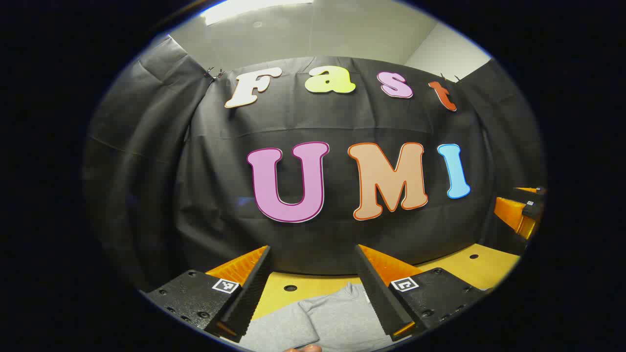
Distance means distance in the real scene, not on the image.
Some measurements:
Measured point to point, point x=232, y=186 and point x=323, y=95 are 0.586 meters apart.
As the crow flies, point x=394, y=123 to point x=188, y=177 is 0.948 meters.
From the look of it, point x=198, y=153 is 0.565 meters from the camera.
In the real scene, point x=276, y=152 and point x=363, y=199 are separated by 0.376 meters, point to point.
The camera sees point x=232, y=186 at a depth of 0.578 meters.
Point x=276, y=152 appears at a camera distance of 0.572 meters.
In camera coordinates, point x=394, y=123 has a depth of 0.571 meters.
